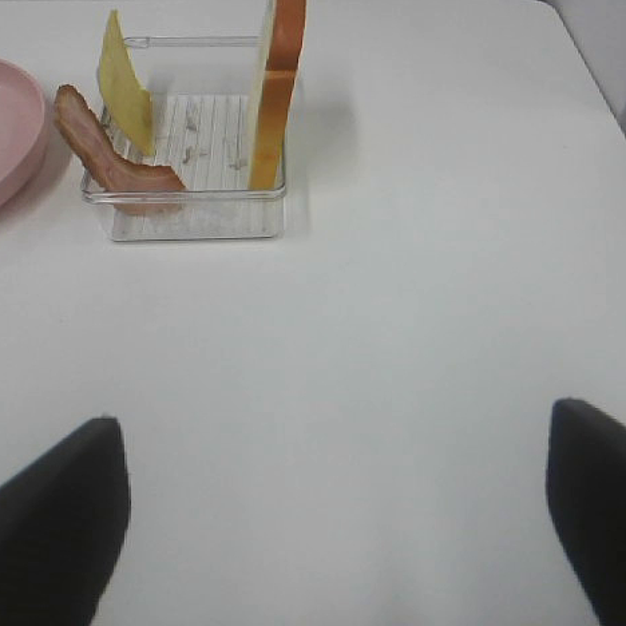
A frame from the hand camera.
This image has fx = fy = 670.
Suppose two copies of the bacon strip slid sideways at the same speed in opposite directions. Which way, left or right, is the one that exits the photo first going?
left
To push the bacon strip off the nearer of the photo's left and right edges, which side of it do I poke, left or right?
right
